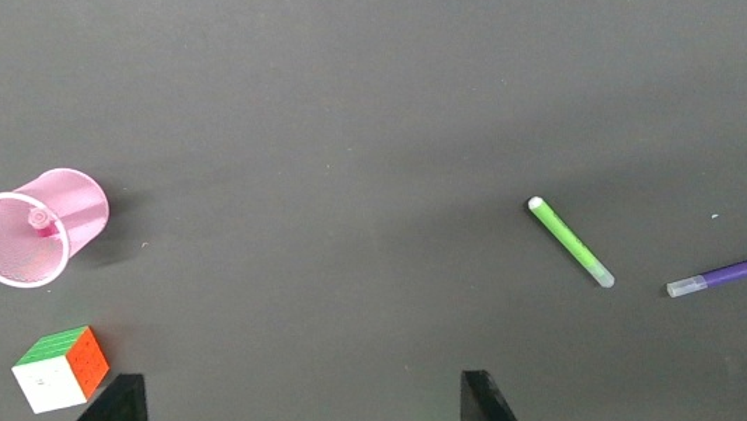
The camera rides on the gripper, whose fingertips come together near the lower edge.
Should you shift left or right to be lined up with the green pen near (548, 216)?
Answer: right
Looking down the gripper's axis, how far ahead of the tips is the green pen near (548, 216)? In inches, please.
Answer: 15.2 in
